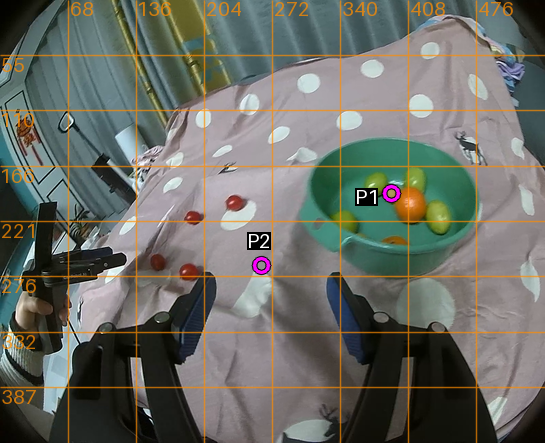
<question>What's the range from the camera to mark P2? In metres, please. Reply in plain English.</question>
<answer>The distance between the lens and mark P2 is 0.24 m.</answer>
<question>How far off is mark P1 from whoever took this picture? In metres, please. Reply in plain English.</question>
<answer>Measured from the camera, mark P1 is 0.26 m away.</answer>
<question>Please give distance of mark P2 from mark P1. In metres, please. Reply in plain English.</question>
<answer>Going straight from mark P2 to mark P1 covers 0.20 m.</answer>
